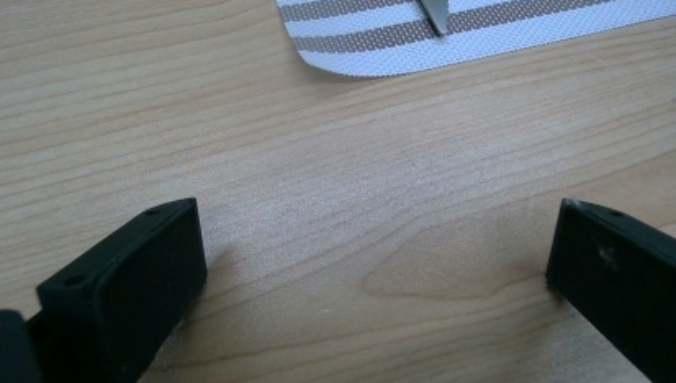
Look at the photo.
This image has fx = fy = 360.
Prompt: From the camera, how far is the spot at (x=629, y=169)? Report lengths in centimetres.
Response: 11.3 centimetres

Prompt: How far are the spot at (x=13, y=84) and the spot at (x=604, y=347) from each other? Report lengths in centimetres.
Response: 20.4 centimetres

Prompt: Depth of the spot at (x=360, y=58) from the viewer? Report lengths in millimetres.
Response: 131 millimetres

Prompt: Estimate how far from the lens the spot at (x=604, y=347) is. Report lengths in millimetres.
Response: 90 millimetres

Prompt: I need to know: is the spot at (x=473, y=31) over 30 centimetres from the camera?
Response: No

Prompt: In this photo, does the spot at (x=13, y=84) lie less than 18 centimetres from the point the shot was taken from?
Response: Yes

